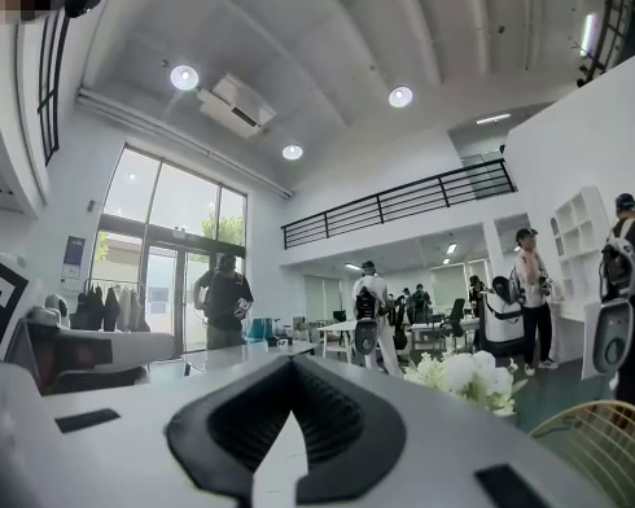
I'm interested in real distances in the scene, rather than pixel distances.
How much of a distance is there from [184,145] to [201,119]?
3.098 ft

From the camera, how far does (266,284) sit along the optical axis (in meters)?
5.295

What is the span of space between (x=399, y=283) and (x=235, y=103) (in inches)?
299.87

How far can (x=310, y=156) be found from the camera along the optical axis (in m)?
6.054

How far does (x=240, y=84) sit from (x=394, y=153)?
386.4cm

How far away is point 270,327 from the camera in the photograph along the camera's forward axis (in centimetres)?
376.0

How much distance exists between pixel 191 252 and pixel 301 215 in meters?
3.363

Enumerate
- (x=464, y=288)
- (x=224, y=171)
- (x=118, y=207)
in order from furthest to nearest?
1. (x=464, y=288)
2. (x=224, y=171)
3. (x=118, y=207)

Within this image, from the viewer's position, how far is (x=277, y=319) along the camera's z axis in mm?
5031

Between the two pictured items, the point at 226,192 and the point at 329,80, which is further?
the point at 226,192

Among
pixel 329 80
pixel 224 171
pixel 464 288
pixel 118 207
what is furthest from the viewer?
pixel 464 288

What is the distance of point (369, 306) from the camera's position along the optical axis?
2.272 m

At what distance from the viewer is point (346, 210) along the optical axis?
510.4 cm

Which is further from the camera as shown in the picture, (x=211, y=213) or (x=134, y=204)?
(x=211, y=213)

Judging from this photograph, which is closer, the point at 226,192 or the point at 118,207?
the point at 118,207

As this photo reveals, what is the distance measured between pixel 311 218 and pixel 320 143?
2421 millimetres

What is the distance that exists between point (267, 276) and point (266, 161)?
12.041ft

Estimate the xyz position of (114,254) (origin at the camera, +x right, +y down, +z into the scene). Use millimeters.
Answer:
(-3710, -29, 2501)

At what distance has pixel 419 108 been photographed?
13.989ft

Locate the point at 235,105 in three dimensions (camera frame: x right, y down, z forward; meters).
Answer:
(-1.471, -2.847, 3.011)

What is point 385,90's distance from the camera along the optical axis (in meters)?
4.161

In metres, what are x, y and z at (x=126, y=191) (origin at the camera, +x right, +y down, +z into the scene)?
(-3.796, -1.340, 2.778)

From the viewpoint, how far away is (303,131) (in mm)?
5198
